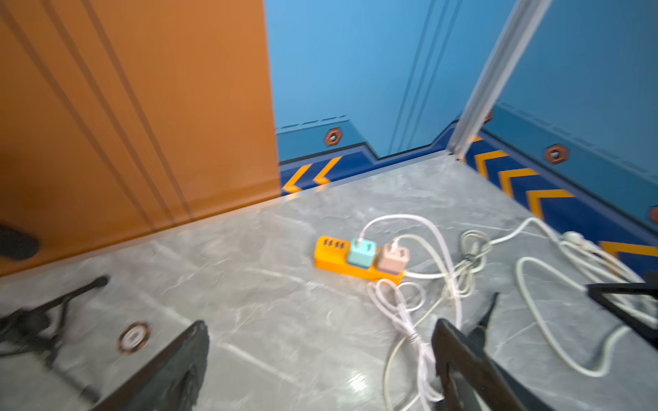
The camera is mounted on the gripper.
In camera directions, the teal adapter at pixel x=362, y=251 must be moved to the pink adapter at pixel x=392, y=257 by 4.7 centimeters right, 0.7 centimeters down and 0.9 centimeters back.
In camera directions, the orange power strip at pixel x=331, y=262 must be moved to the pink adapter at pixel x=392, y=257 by 9.5 centimeters right, 1.8 centimeters up and 4.4 centimeters back.
